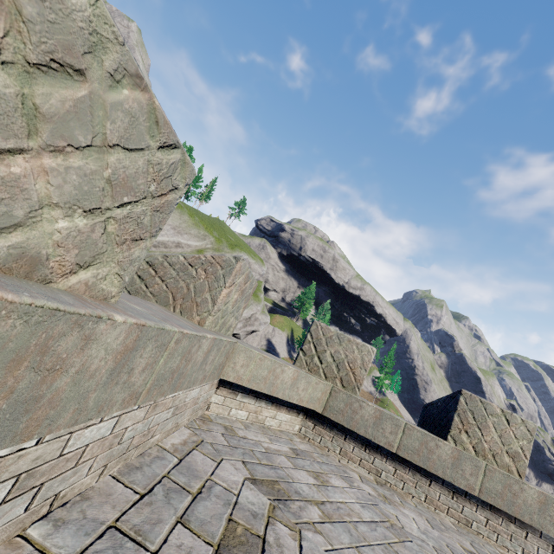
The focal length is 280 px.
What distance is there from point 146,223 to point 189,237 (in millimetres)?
38914

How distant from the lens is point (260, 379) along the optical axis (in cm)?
405

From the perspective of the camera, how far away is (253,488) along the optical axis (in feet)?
8.29

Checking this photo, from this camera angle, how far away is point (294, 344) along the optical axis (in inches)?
2709

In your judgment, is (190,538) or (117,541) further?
(190,538)

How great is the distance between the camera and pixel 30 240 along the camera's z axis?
1033 millimetres

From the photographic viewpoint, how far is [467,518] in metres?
4.43

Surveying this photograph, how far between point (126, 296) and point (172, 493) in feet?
5.05

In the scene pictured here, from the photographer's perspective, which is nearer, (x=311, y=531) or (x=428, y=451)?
(x=311, y=531)

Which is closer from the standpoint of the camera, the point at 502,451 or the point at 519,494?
the point at 519,494

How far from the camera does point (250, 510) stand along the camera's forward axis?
2.22 meters

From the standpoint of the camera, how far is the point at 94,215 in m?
1.24

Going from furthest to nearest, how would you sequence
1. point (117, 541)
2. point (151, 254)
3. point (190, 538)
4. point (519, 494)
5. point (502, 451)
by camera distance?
point (502, 451) → point (519, 494) → point (151, 254) → point (190, 538) → point (117, 541)

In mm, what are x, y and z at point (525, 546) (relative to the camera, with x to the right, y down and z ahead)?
(3826, 4160, 4273)

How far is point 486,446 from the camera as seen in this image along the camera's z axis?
490cm

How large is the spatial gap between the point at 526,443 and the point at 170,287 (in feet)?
21.4

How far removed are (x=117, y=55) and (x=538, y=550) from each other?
24.7 feet

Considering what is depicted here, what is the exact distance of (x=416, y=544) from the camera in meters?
3.06

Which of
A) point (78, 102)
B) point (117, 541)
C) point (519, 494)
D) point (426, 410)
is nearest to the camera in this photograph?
point (78, 102)

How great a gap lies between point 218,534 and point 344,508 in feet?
6.30

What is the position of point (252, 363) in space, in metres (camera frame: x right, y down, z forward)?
(-0.35, 1.24, 3.95)

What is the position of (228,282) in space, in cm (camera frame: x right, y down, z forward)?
(-58, 7, 337)

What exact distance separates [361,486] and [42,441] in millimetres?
4242
